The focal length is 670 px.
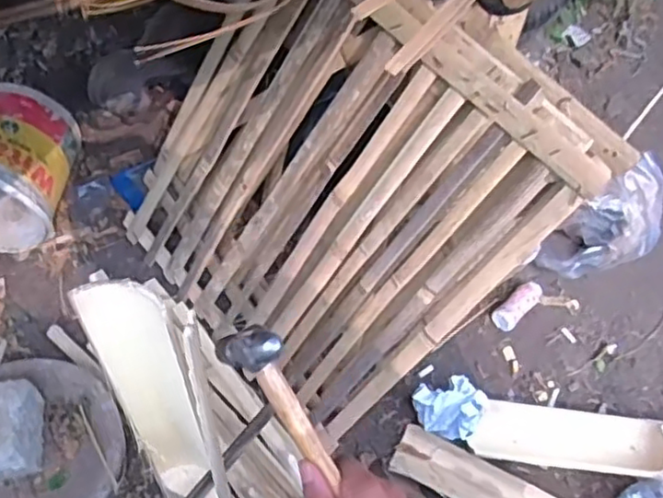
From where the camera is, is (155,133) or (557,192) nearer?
(557,192)

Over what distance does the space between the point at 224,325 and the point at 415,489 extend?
1.127 feet

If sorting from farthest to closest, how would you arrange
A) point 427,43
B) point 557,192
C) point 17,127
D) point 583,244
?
point 583,244 > point 17,127 > point 557,192 > point 427,43

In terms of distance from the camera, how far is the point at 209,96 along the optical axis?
36.75 inches

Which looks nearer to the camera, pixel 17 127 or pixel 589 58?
pixel 17 127

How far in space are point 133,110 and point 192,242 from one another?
29.1 centimetres

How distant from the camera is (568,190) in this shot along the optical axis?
664mm

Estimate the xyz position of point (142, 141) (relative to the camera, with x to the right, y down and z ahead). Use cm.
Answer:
(-32.7, -18.5, 115.6)

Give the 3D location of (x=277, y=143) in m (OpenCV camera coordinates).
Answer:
(-0.070, -0.137, 0.875)

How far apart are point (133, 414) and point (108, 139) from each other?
75.2cm

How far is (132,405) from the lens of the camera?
51.8 cm

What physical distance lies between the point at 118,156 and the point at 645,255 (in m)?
0.878

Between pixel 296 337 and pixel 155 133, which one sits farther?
pixel 155 133

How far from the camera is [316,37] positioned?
817 mm

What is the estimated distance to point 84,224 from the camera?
41.34 inches

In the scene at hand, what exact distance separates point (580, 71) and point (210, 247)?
0.828 m

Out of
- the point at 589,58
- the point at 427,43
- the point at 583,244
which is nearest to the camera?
the point at 427,43

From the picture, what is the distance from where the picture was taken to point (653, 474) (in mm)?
863

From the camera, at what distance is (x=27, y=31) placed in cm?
131.2

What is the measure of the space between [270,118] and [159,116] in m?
0.392

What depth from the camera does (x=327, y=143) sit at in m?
0.827

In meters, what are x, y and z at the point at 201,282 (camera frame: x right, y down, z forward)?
(-0.194, 0.050, 0.991)

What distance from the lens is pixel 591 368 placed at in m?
0.976
